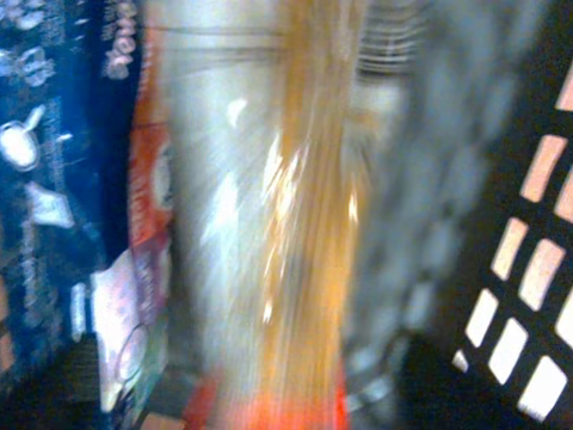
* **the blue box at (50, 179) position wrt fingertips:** Left by 0.08 metres / up by 0.02 metres / forward by 0.06 metres.
